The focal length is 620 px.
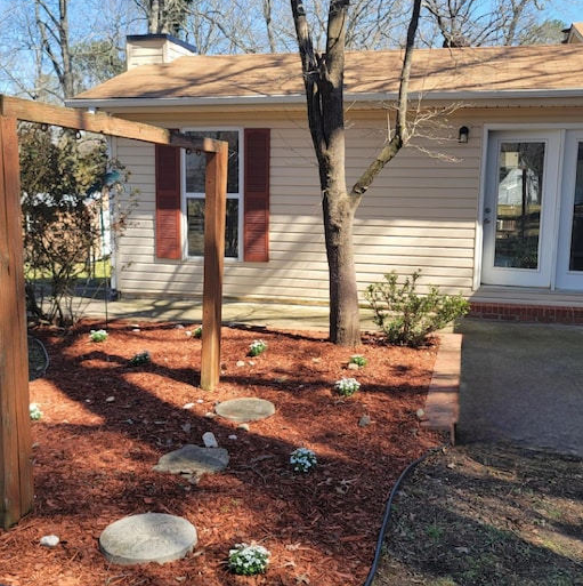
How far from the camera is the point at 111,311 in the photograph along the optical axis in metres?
7.73

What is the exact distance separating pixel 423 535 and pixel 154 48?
942 cm

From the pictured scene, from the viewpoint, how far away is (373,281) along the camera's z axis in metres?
7.90

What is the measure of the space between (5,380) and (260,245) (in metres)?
5.59

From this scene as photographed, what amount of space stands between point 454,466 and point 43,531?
7.16 feet

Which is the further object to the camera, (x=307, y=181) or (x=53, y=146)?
(x=307, y=181)

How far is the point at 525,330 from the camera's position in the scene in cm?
691

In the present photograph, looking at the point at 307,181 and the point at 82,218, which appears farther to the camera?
the point at 307,181

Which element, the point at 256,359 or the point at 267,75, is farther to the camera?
the point at 267,75

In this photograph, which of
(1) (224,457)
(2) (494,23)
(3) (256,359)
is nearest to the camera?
(1) (224,457)

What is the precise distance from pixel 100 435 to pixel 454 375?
8.96ft

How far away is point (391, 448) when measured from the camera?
369 cm

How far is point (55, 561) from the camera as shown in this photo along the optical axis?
2.50m

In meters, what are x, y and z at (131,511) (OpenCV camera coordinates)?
(-0.75, 1.02, 2.91)

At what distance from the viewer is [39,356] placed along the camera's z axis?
5.88 metres

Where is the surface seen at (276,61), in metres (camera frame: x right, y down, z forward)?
(-0.23, -3.58, 9.50)

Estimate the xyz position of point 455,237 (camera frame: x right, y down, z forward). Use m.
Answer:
(1.97, -0.67, 7.50)

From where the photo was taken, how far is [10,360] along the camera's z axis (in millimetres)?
2678

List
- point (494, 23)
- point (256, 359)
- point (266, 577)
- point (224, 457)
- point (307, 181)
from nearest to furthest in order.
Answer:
1. point (266, 577)
2. point (224, 457)
3. point (256, 359)
4. point (307, 181)
5. point (494, 23)

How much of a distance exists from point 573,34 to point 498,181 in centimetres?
719

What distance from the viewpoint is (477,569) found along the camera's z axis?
2.60 meters

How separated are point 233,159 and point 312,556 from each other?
6278 millimetres

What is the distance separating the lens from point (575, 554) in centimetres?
273
